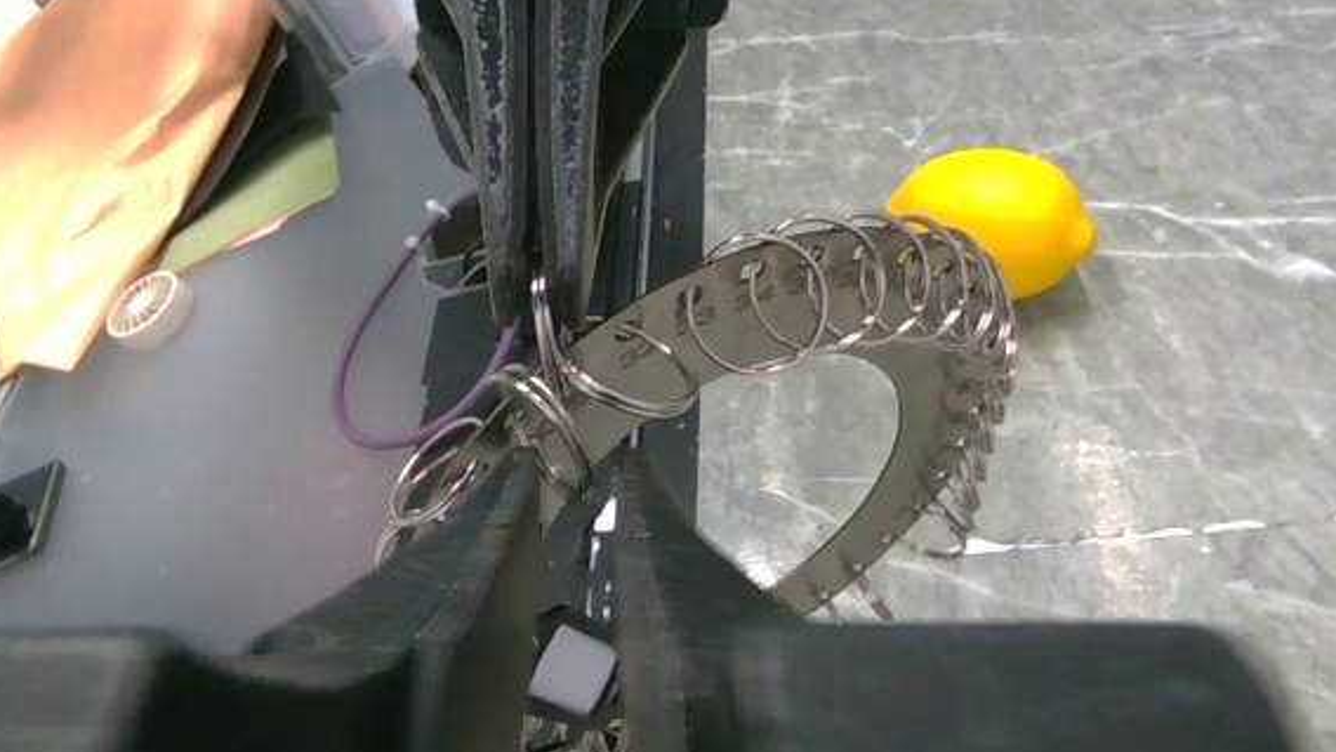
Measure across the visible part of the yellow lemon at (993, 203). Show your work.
Real size ≈ 7.5 cm
Opposite edges: (932, 161), (1078, 262)
Size in the image = √((1078 - 932)² + (262 - 161)²) = 178 px
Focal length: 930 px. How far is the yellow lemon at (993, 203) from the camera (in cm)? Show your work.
Distance from the camera = focal length · real size / size in the image = 930 · 7.5 / 178 = 39.2 cm
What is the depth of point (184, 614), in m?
0.495
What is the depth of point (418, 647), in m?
0.072
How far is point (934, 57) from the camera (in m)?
0.543
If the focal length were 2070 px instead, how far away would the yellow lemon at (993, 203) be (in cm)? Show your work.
Distance from the camera = focal length · real size / size in the image = 2070 · 7.5 / 178 = 87.2 cm
